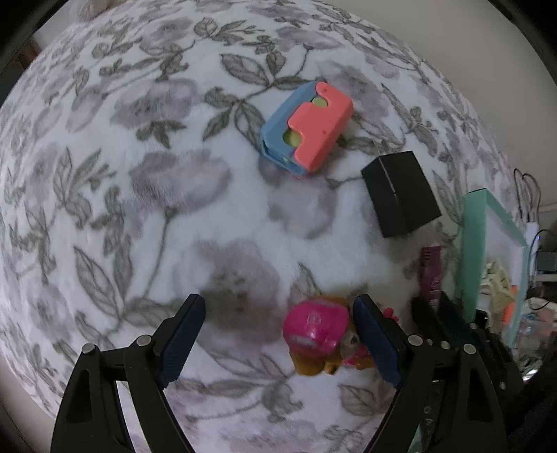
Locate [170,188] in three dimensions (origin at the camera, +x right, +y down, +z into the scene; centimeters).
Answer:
(-6.6, -3.1, 11.7)

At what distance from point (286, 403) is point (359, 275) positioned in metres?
0.106

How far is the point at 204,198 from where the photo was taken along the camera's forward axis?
0.120 metres

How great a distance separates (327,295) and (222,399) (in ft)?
0.336

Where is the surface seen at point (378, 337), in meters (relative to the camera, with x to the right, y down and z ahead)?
(0.045, 0.044, 0.082)

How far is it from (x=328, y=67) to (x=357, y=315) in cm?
20.0

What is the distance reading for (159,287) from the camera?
0.112 metres

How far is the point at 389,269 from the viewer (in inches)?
5.44

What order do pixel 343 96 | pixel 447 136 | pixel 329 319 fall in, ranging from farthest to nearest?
pixel 447 136 → pixel 343 96 → pixel 329 319

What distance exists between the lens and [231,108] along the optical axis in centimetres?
12.6

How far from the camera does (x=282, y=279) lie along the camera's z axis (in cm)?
12.5

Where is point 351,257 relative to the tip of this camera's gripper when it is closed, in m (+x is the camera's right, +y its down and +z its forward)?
(0.048, -0.023, 0.003)

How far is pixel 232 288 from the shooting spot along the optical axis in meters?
0.120

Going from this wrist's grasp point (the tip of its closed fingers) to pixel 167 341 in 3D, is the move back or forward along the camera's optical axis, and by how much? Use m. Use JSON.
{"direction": "back", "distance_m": 0.060}

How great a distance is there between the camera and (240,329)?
119mm

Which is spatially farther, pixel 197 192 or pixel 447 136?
pixel 447 136

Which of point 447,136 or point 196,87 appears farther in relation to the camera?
point 447,136

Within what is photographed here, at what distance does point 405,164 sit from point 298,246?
90mm

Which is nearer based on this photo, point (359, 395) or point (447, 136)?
point (359, 395)

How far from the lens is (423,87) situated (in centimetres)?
16.6

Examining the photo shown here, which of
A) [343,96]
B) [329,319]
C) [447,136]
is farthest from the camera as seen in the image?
[447,136]

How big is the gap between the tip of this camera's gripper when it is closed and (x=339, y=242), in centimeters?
5.2

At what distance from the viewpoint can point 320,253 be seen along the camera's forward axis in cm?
13.0

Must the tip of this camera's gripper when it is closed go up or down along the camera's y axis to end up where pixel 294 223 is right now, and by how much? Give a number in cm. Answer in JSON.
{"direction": "up", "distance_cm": 4.5}

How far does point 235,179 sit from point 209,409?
15.9 centimetres

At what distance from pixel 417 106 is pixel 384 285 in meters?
0.190

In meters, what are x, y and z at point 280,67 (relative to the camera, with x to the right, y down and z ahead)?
(0.002, -0.143, 0.135)
